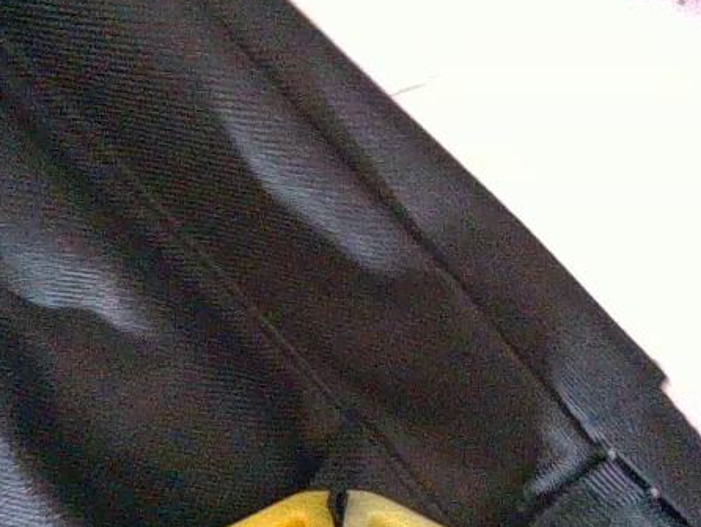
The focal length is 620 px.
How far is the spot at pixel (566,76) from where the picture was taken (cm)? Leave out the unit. 20.5
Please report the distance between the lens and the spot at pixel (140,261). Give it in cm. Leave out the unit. 17.7
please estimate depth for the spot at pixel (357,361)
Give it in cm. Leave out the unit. 18.0
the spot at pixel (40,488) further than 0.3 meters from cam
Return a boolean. False
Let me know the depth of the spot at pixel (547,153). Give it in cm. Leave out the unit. 20.2
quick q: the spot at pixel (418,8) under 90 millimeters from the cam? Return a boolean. False
